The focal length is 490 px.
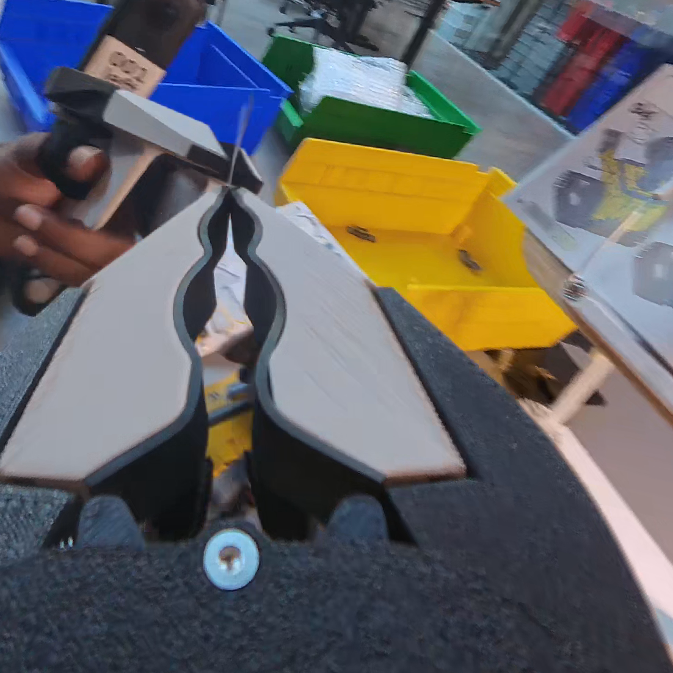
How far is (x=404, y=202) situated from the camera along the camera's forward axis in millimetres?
605

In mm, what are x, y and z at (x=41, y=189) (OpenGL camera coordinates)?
(-154, 77, -225)

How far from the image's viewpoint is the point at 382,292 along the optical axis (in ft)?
0.32

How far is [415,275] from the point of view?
0.58m

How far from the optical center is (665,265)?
317 mm

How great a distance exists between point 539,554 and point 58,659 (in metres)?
0.05

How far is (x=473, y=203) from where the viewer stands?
66.0cm

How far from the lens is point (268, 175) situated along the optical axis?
0.60m

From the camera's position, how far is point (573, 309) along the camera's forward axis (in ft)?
1.14

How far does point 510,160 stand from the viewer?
337.2 cm

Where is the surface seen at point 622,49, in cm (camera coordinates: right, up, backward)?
(237.0, 246.9, -428.8)

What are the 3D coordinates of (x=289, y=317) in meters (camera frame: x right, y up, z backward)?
(-0.009, 0.005, -0.090)

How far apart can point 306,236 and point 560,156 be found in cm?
33.1

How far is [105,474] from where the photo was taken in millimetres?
64
